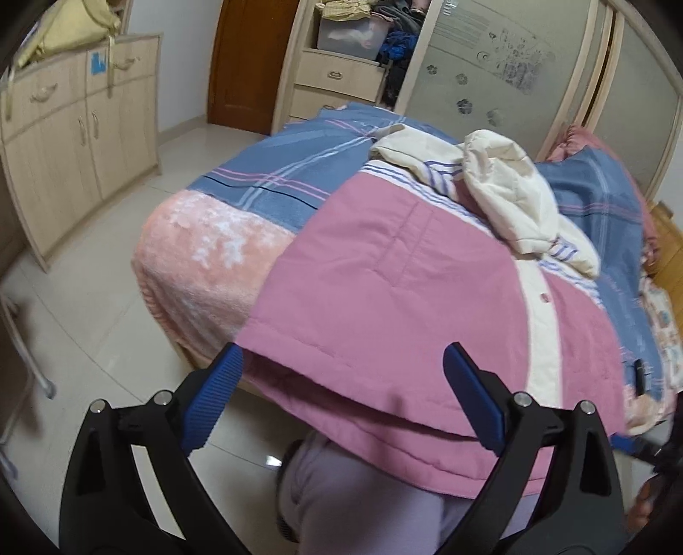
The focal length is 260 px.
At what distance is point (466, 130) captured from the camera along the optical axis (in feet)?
3.42

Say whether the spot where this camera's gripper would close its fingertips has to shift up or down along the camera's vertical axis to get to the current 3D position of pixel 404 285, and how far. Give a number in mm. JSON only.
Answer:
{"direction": "up", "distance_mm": 24}

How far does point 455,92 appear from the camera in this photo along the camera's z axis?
0.93 metres

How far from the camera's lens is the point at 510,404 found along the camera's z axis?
6.4cm

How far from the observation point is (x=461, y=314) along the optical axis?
0.684 feet

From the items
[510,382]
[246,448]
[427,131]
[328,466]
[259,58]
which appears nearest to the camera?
[328,466]

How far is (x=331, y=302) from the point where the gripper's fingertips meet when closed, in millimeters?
57

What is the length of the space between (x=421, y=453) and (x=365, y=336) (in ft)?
0.31

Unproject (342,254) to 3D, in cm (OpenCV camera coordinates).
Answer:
(0.1, -1.5, 21.9)

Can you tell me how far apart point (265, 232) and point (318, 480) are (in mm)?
217

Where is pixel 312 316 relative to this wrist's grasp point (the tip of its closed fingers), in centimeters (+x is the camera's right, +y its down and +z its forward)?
(-2.0, -0.5, 4.4)

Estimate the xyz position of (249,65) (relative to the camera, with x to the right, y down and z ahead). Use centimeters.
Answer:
(-67.4, -150.0, 138.2)

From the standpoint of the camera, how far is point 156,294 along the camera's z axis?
225mm

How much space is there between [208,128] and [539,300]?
2.26 meters

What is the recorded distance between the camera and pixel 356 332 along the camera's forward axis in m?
0.17

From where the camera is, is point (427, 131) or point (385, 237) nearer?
point (385, 237)

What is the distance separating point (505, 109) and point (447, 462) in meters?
1.39

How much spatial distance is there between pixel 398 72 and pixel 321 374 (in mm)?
1309

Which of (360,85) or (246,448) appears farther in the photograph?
(360,85)

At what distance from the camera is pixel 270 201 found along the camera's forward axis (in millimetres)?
263

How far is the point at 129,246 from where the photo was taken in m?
0.75

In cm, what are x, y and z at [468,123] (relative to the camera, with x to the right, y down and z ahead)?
(61.0, -71.9, 101.6)

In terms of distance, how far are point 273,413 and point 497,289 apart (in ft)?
1.82

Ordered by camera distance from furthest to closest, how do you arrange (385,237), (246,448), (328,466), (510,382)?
(246,448) → (385,237) → (510,382) → (328,466)

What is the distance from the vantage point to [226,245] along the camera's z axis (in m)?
0.22

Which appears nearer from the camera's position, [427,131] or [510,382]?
[510,382]

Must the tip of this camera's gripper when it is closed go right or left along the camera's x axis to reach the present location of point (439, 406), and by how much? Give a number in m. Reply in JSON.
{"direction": "right", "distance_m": 0.067}
